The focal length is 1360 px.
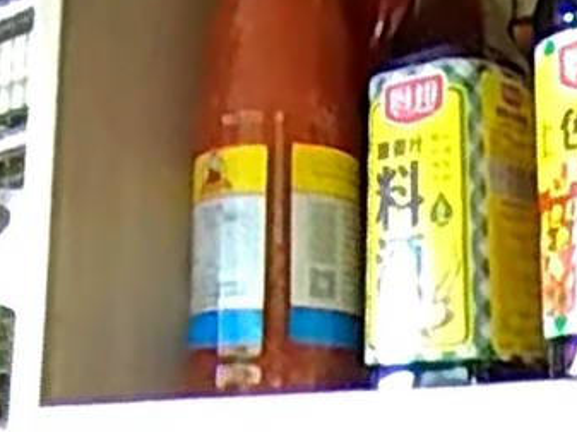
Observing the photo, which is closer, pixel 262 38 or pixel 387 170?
pixel 387 170

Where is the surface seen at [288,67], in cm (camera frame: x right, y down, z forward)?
(0.0, -7.0, 64.2)

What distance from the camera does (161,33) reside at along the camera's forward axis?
0.659m

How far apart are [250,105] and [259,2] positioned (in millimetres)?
57

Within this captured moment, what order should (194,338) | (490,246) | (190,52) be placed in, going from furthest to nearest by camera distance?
(190,52) → (194,338) → (490,246)

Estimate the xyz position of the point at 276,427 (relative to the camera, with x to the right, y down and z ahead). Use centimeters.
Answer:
(-0.4, 7.0, 45.5)

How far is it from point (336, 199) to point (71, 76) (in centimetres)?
13.2

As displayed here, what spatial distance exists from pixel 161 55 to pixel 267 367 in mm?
169

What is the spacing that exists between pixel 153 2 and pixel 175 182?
8.8 cm

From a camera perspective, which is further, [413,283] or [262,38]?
[262,38]

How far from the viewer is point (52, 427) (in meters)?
0.564

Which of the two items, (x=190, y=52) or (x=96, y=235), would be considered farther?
(x=190, y=52)

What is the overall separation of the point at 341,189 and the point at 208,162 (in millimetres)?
64

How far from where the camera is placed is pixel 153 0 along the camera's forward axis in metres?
0.658

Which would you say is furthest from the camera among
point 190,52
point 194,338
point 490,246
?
point 190,52

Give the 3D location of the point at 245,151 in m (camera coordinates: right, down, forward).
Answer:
(-0.019, -0.029, 0.611)

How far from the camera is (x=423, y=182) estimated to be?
56.6 cm

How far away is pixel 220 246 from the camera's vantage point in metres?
0.603

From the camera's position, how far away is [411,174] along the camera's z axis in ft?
1.879

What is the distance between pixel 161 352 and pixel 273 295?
0.084m

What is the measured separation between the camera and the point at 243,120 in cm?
62.6

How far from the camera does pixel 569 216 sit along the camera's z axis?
1.628 ft

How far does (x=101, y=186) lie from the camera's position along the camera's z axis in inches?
24.30
